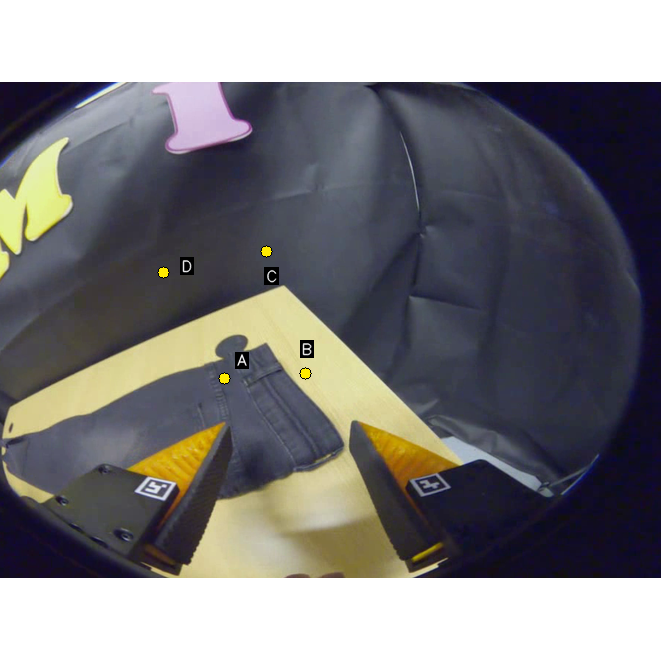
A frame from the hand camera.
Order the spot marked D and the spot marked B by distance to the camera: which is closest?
Should be the spot marked B.
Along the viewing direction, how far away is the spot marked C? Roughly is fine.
I'd say 41 cm.
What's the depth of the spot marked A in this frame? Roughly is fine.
About 25 cm from the camera.
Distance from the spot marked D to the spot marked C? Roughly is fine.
approx 19 cm
